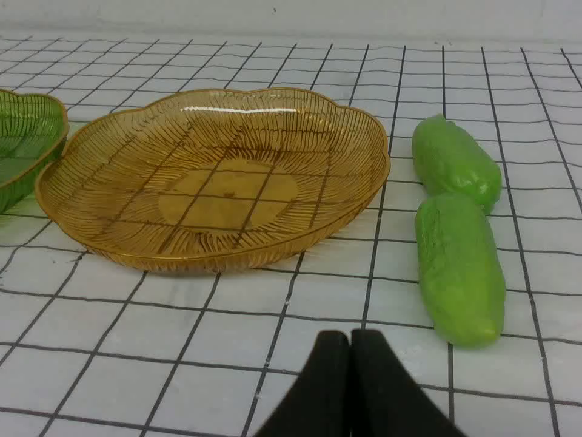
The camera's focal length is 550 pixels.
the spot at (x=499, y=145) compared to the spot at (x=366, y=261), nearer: the spot at (x=366, y=261)
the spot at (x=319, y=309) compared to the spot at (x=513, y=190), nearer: the spot at (x=319, y=309)
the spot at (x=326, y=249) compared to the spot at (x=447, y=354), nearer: the spot at (x=447, y=354)
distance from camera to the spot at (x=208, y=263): 327mm
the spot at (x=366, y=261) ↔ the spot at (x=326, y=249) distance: 30mm
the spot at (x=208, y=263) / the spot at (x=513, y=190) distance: 244mm
